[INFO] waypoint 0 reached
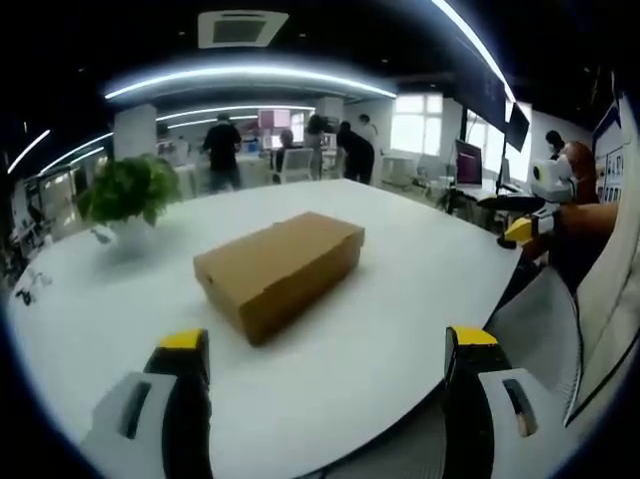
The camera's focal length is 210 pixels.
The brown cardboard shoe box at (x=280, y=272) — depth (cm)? approx. 28.6 cm
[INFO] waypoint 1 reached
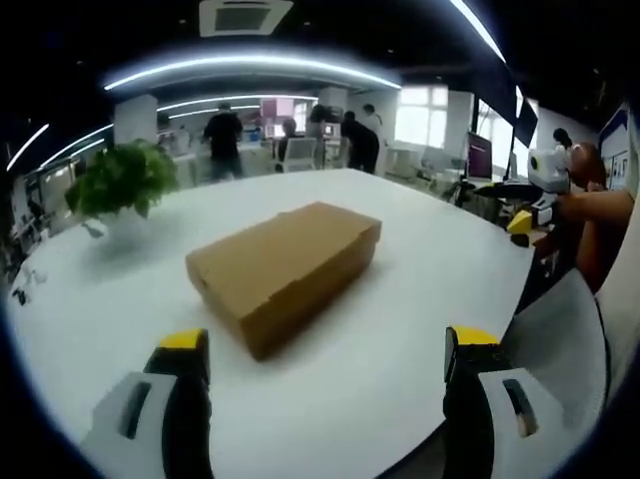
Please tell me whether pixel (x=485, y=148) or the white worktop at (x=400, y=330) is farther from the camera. pixel (x=485, y=148)
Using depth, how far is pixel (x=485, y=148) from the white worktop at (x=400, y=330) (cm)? approx. 109.8 cm
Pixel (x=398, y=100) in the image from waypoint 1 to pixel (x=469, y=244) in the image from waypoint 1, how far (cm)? approx. 582.0 cm
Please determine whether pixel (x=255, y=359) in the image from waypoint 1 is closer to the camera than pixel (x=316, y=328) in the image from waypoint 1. yes
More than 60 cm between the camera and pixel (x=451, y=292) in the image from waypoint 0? no
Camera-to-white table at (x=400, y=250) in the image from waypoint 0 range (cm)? approx. 54.0 cm
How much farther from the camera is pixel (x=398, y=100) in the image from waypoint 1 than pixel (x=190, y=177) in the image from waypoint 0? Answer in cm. 215.6 cm
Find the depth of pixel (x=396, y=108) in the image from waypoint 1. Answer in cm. approx. 478.6 cm
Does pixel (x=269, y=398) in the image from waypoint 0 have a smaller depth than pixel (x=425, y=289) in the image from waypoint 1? yes
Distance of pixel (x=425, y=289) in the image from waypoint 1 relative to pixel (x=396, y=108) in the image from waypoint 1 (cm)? approx. 599.9 cm
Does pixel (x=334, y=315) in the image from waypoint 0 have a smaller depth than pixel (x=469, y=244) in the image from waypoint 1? yes
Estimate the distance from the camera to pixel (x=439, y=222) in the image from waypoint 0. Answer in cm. approx. 74.5 cm
